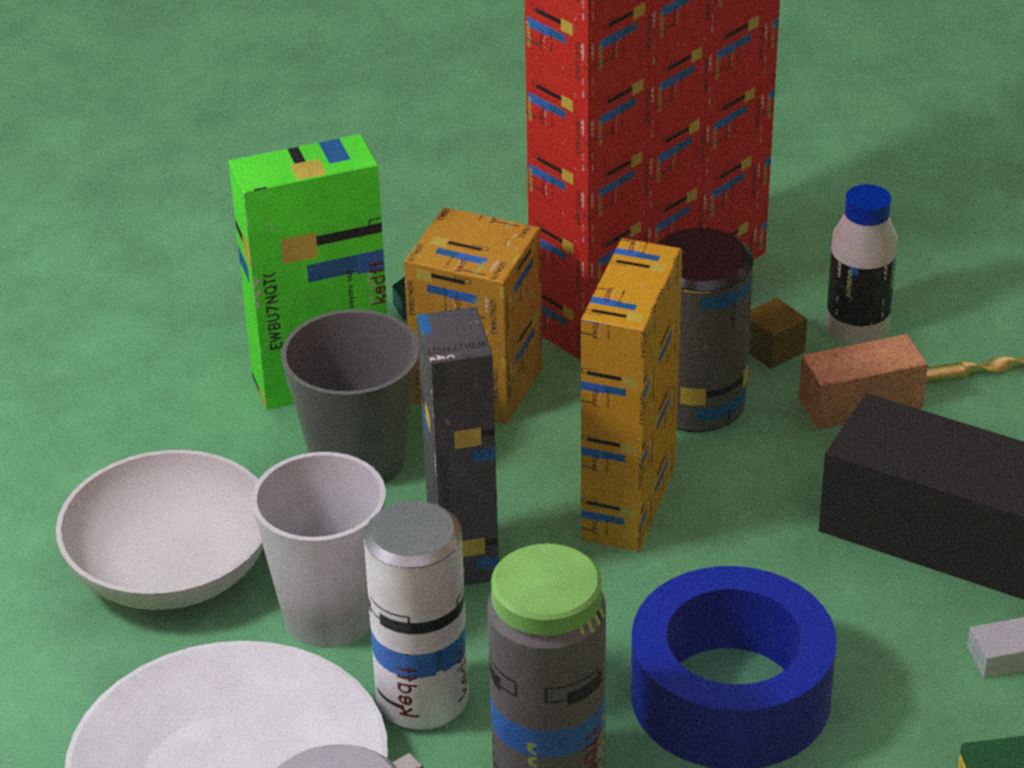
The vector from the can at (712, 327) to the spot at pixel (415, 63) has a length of 52 cm.
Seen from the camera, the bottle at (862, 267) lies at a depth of 161 cm.
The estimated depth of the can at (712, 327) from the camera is 152 cm.
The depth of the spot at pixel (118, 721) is 137 cm.
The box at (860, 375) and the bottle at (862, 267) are 9 cm apart.
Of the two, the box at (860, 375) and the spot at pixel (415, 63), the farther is the spot at pixel (415, 63).
